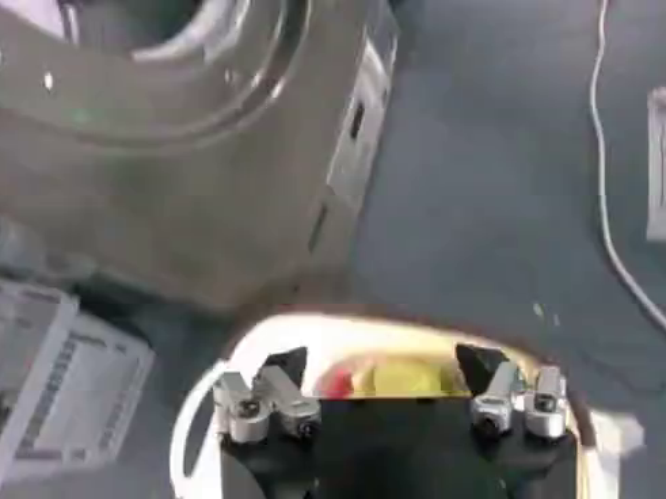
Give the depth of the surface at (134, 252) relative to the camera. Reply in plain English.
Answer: The surface at (134, 252) lies at roughly 446 millimeters from the camera.
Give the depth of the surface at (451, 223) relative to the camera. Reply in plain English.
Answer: The surface at (451, 223) lies at roughly 678 millimeters from the camera.
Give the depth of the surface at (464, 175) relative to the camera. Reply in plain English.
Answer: The surface at (464, 175) lies at roughly 700 millimeters from the camera.
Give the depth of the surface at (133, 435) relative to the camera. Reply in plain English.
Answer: The surface at (133, 435) lies at roughly 789 millimeters from the camera.
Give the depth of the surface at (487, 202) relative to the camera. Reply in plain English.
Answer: The surface at (487, 202) lies at roughly 660 millimeters from the camera.
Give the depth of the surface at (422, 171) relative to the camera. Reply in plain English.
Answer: The surface at (422, 171) lies at roughly 744 millimeters from the camera.
